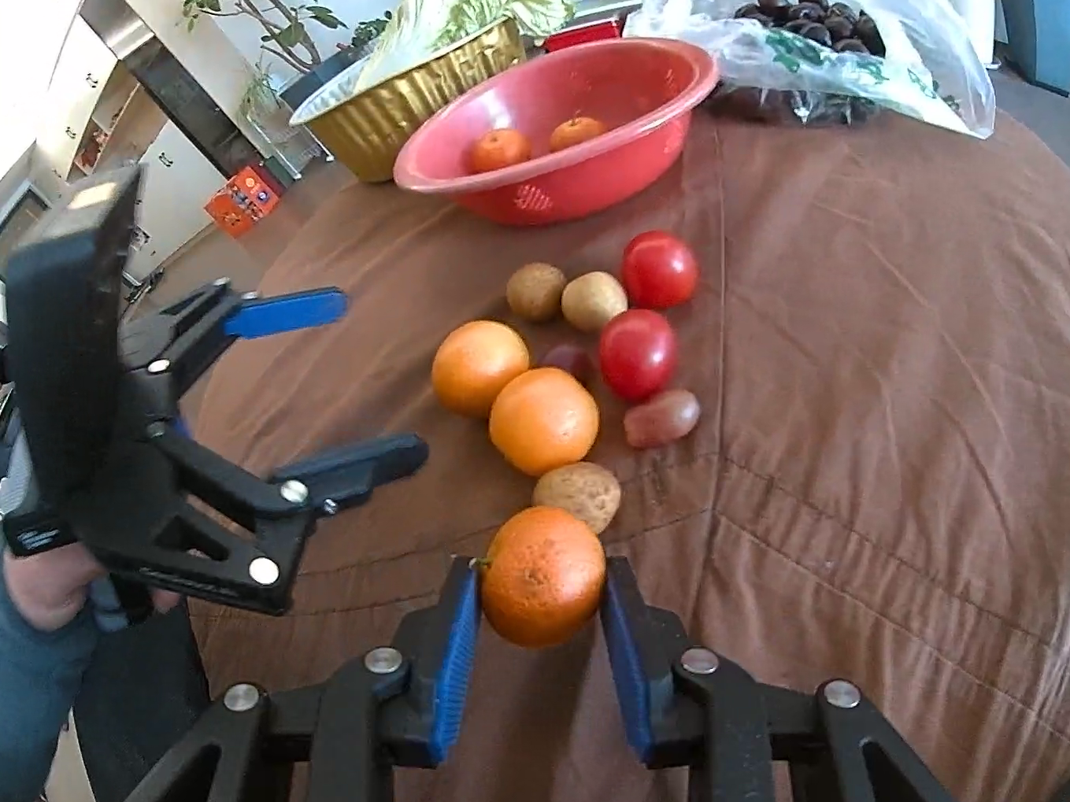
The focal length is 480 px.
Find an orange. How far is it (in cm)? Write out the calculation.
Position in the image: (543, 423)
Endpoints: (506, 384), (581, 459)
Apparent size = √((581 - 506)² + (459 - 384)²) = 106 px
Actual size ≈ 3.5 cm
Depth = focal length × actual size / apparent size = 480 × 3.5 / 106 = 15.8 cm
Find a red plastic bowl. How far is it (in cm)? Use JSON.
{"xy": [644, 85], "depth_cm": 24.3}
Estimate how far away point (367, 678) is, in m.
0.07
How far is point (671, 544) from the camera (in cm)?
14.2
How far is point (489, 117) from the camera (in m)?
0.28
